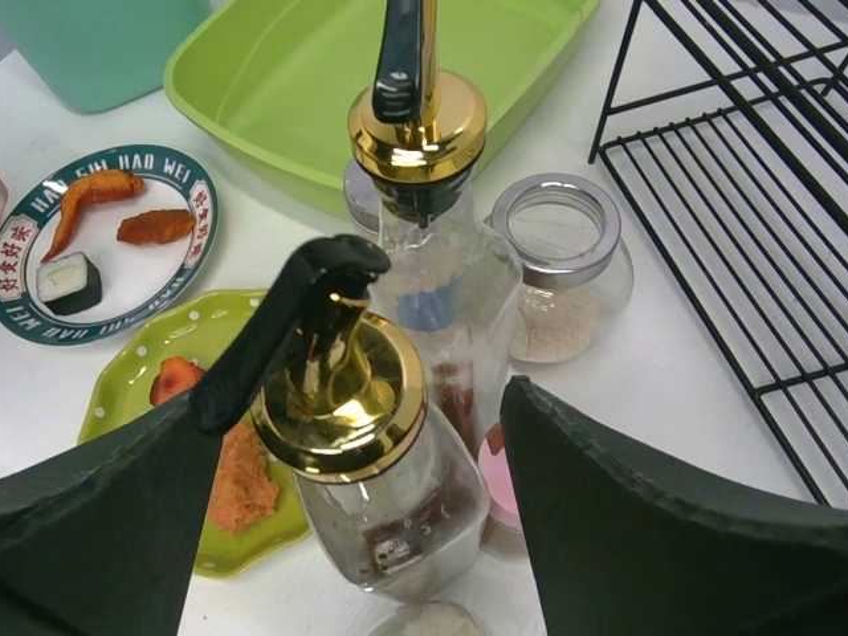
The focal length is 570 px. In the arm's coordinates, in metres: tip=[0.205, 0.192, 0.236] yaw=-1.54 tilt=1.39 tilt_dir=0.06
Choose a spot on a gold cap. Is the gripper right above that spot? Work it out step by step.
Gold cap: at (337, 411)
Going straight down, the gripper lands at: (428, 533)
Gap right in the image: about 0.003 m
Gap up in the image: about -0.022 m (measured in the arm's xy plane; from this camera angle, the point appears above the landing spot)
Image right, in the arm's axes = (cos(yaw), sin(yaw)) = (cos(-1.54), sin(-1.54)) = (0.031, -1.000)
Image up, in the arm's axes = (-sin(yaw), cos(yaw)) = (1.000, 0.031)
Move = gap right * image right + gap up * image up = 0.003 * (0.031, -1.000) + (-0.022) * (1.000, 0.031) = (-0.022, -0.004) m
Target = tip + move = (0.205, 0.192) + (-0.022, -0.004) = (0.183, 0.188) m
Distance to move = sqrt((-0.022)^2 + (-0.004)^2) = 0.022 m
Lined up (within 0.02 m)? 0.022 >= 0.02, so no
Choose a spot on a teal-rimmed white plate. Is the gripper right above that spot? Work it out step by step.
Teal-rimmed white plate: at (146, 272)
Going straight down, the gripper lands at: (428, 533)
Gap right in the image: about -0.215 m
Gap up in the image: about 0.203 m
Image right, in the arm's axes = (cos(yaw), sin(yaw)) = (cos(-1.54), sin(-1.54)) = (0.031, -1.000)
Image up, in the arm's axes = (-sin(yaw), cos(yaw)) = (1.000, 0.031)
Move = gap right * image right + gap up * image up = -0.215 * (0.031, -1.000) + 0.203 * (1.000, 0.031) = (0.196, 0.221) m
Target = tip + move = (0.205, 0.192) + (0.196, 0.221) = (0.401, 0.413) m
Distance to move = sqrt(0.196^2 + 0.221^2) = 0.295 m
Lined up (within 0.02 m)? 0.295 >= 0.02, so no
